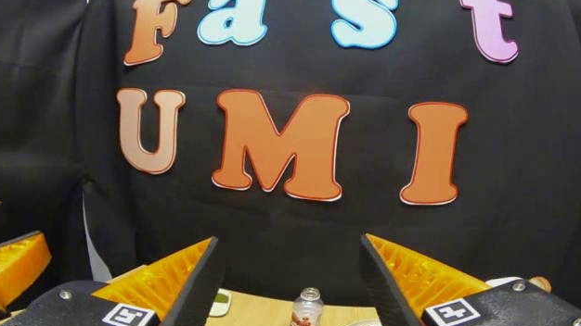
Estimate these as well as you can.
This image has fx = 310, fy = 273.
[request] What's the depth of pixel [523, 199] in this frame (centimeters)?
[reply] 62.3 cm
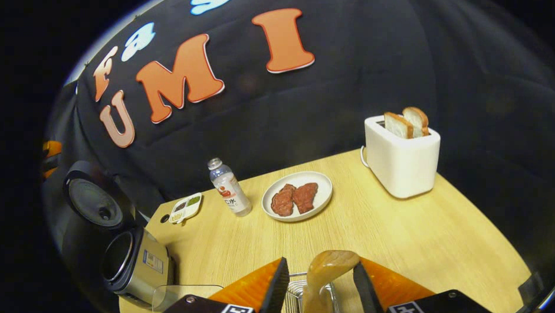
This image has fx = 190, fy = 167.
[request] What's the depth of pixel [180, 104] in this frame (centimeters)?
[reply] 61.3 cm
